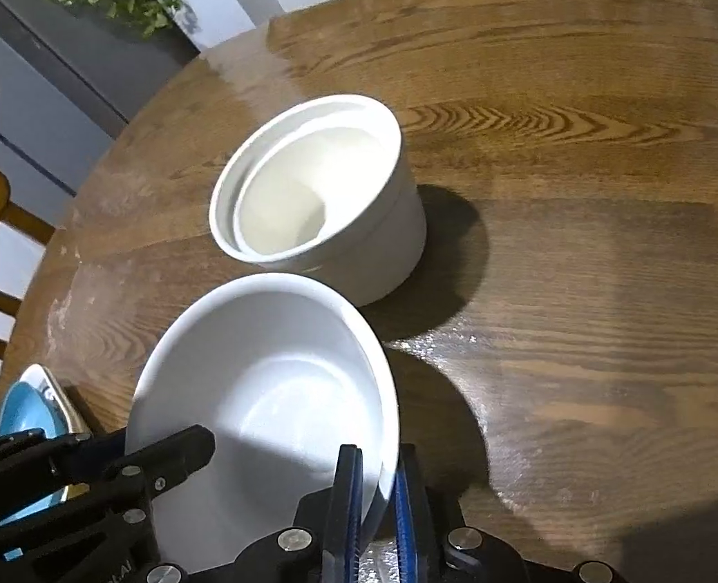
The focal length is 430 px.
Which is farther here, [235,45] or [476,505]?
[235,45]

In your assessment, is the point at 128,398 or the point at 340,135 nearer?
the point at 340,135

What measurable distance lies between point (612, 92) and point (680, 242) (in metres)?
0.108

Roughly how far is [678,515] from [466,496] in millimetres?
82

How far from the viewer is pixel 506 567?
0.063 meters

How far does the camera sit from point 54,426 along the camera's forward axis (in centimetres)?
20.8

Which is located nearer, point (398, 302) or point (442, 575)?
point (442, 575)

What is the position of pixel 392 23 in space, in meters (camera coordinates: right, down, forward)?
(0.027, -0.236, 0.318)

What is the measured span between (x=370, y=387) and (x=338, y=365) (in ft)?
0.062

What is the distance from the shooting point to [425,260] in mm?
192

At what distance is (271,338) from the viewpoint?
0.168m

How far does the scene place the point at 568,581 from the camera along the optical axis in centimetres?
6.1

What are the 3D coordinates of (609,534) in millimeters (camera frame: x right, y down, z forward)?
(87, 81, 110)

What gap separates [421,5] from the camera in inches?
12.61

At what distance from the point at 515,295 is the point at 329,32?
12.77 inches

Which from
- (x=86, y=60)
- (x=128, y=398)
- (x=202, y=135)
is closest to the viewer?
(x=128, y=398)

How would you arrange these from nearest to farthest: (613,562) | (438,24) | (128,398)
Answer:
(613,562) → (128,398) → (438,24)

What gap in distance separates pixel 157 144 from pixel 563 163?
375 mm

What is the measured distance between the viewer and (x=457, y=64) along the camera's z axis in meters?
0.255

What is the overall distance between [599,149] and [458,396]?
0.470ft

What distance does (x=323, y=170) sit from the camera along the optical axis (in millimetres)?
188

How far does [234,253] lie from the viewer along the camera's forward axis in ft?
0.495

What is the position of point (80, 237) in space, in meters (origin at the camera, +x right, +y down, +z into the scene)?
(-0.291, -0.066, 0.376)
